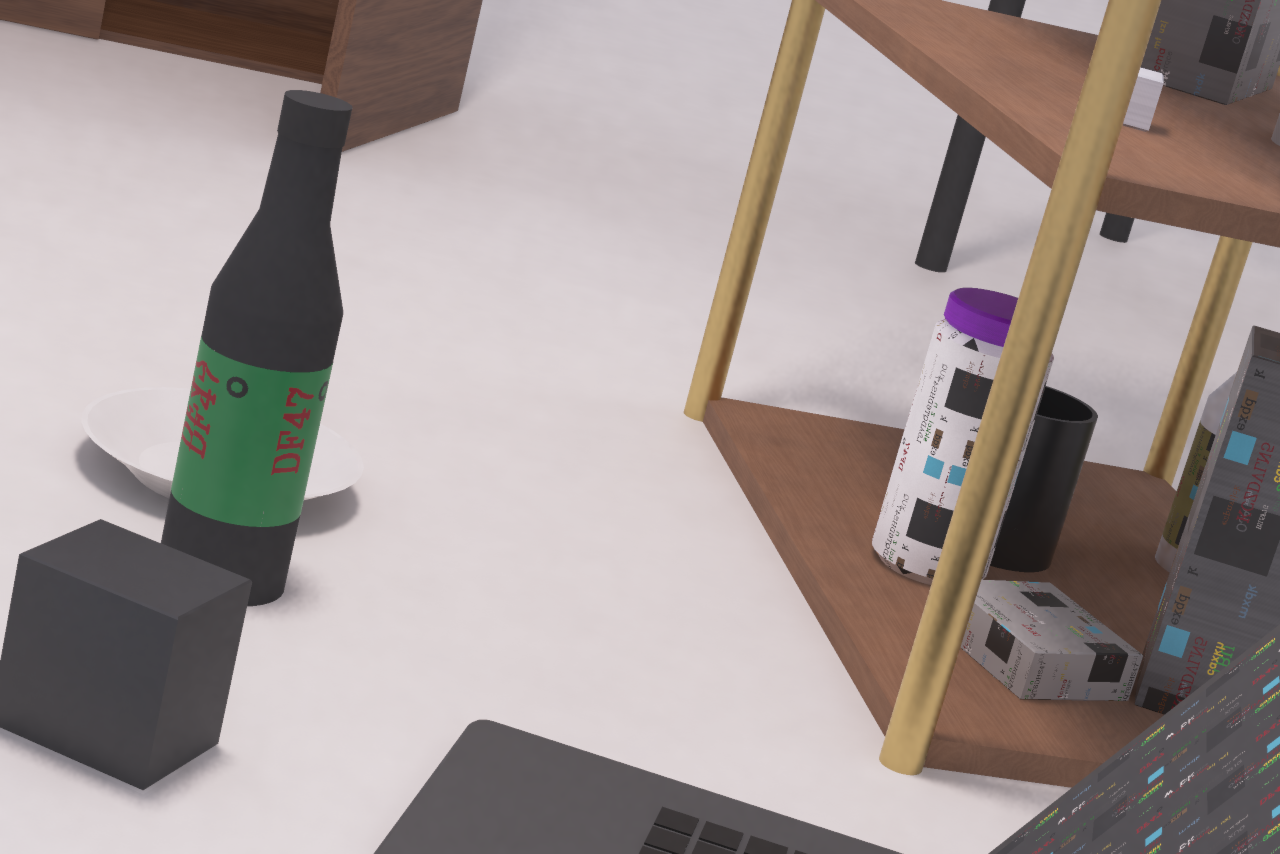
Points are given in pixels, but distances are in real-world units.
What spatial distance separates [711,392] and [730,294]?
6.4cm

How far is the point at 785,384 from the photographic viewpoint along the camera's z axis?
1677 millimetres

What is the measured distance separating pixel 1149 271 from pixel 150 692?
1546 mm

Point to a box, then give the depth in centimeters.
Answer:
(120,651), 94.1 centimeters

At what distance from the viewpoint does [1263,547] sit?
120.5cm

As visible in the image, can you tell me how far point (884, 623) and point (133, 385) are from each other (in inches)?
17.11

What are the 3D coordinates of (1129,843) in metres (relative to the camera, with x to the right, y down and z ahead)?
(0.178, 0.151, 0.901)

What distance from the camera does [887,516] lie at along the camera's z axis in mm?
1338

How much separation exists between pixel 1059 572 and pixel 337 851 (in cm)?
58.5

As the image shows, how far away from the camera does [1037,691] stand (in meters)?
1.214

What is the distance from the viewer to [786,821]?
1.032 m

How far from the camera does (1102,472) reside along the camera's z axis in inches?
63.38

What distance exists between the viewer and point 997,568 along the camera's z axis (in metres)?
1.385

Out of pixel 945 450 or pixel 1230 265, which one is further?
pixel 1230 265

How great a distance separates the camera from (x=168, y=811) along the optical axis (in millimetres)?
941

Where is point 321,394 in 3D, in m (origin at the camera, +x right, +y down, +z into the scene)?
(-0.143, -0.015, 1.116)

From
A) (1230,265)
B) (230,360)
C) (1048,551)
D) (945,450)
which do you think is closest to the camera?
(230,360)

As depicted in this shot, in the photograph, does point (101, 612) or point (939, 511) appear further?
point (939, 511)
